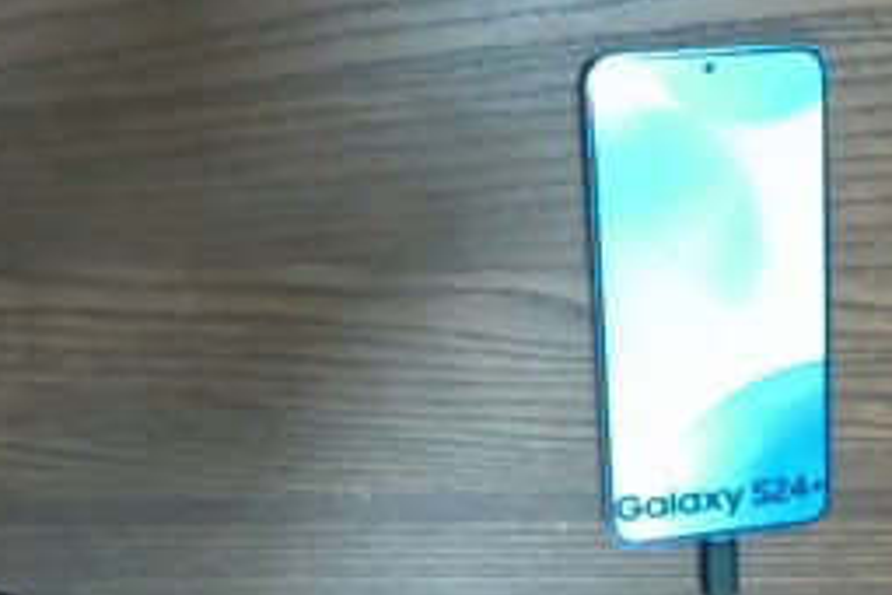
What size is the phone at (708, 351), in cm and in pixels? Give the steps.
Real size: about 15.6 cm
Edges: (706, 51), (710, 537)
Size in the image = sqrt((710 - 706)^2 + (537 - 51)^2) = 486 px
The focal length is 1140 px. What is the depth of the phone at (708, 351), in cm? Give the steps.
Distance from the camera = focal length * real size / size in the image = 1140 * 15.6 / 486 = 36.6 cm
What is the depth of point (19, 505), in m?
0.341
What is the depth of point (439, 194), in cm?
34.4
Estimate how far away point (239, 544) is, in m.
0.356
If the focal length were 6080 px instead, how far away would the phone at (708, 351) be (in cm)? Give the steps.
Distance from the camera = focal length * real size / size in the image = 6080 * 15.6 / 486 = 195.2 cm
